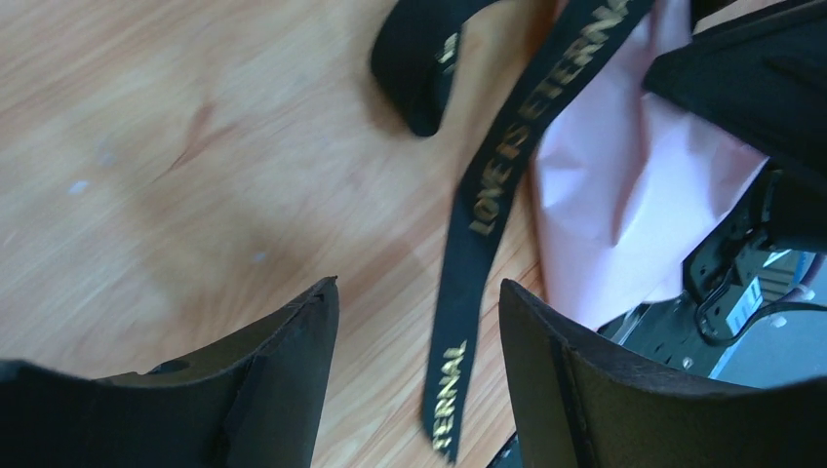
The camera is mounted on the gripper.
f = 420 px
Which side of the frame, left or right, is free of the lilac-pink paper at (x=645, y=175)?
Left.

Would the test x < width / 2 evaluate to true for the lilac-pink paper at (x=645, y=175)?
No.

